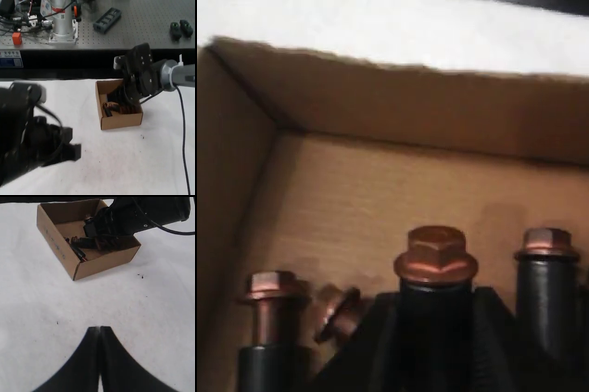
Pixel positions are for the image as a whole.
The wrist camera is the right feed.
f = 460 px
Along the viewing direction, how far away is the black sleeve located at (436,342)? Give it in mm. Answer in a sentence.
The black sleeve located at (436,342) sits 100 mm from the camera.
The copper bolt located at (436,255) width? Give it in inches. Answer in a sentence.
A grasp on the copper bolt located at (436,255) requires a jaw opening of about 0.7 in.
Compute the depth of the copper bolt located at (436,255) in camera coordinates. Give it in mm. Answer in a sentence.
From the viewpoint of this photo, the copper bolt located at (436,255) is 96 mm away.
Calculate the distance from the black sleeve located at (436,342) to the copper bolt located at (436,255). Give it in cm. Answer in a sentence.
The segment joining the black sleeve located at (436,342) and the copper bolt located at (436,255) has a length of 2.0 cm.
